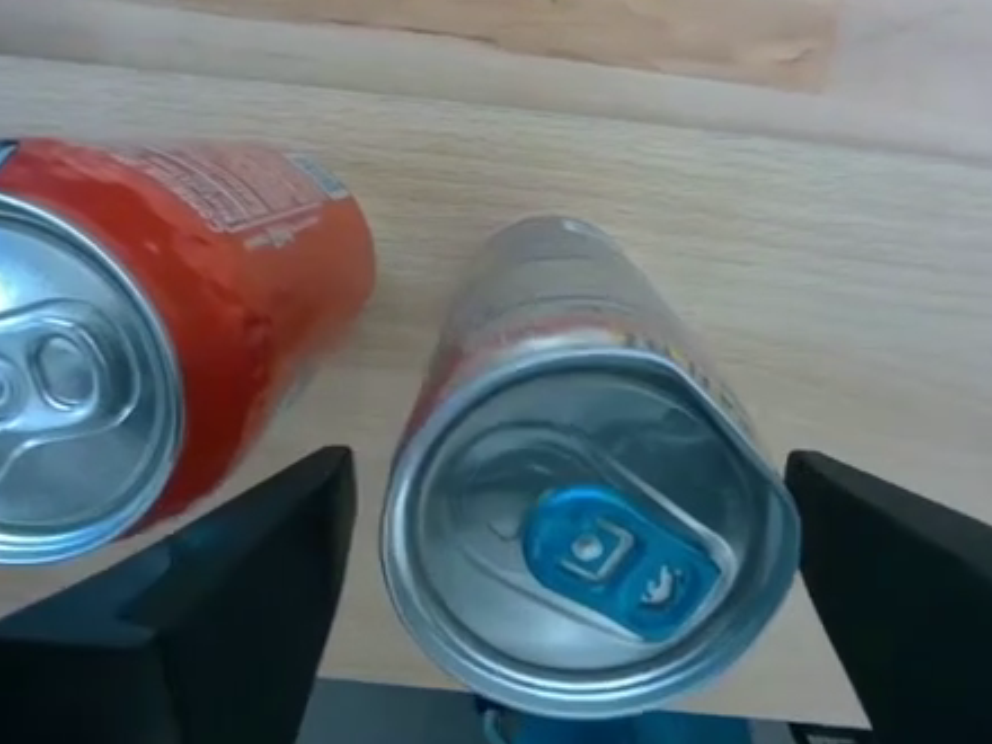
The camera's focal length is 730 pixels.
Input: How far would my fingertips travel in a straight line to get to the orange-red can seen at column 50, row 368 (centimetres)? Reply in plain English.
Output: Something like 7.4 cm.
